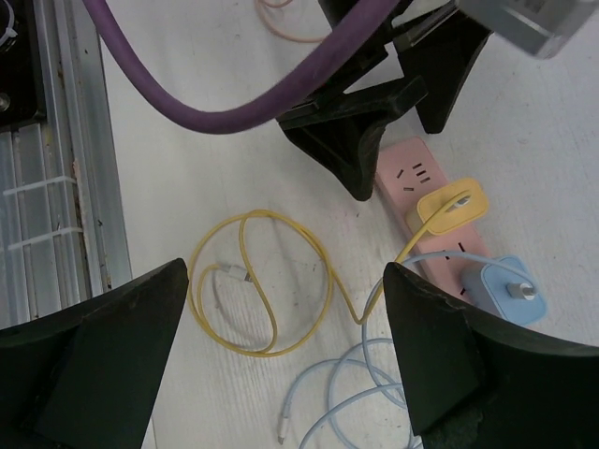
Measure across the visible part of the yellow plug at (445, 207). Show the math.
Real size ≈ 2.7 cm
Endpoints: (436, 190), (456, 228)
Apparent size = √((456 − 436)² + (228 − 190)²) = 43 px
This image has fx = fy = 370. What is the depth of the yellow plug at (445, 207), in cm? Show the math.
Distance from the camera = focal length × real size ÷ apparent size = 370 × 2.7 ÷ 43 = 23.2 cm
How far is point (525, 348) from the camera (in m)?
0.066
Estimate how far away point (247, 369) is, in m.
0.295
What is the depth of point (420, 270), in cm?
29.2
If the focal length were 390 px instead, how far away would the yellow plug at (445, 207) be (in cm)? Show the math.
Distance from the camera = focal length × real size ÷ apparent size = 390 × 2.7 ÷ 43 = 24.5 cm
